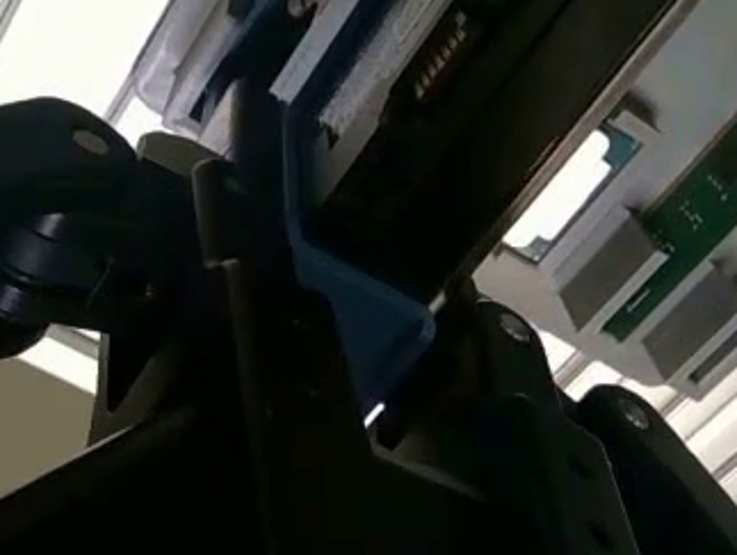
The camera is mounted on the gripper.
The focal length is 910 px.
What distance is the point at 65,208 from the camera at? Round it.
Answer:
10 cm from the camera.
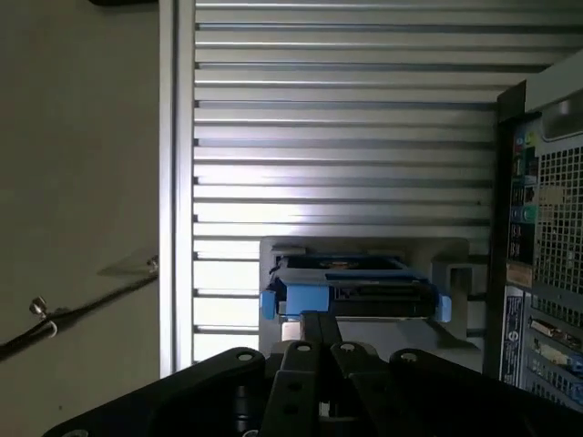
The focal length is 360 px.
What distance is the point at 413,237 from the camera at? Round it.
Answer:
38 cm from the camera.
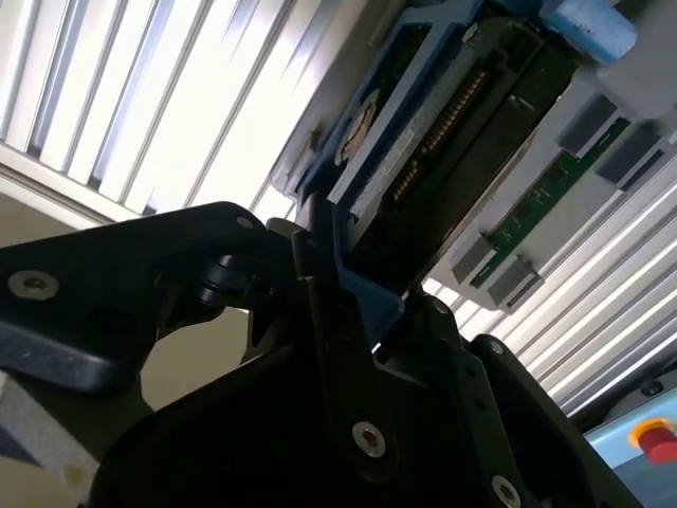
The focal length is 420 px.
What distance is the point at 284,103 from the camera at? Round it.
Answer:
26 cm from the camera.
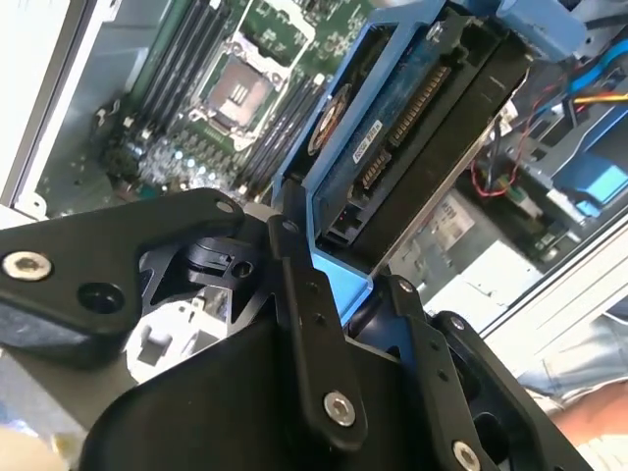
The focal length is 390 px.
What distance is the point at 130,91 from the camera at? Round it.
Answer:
40 cm from the camera.
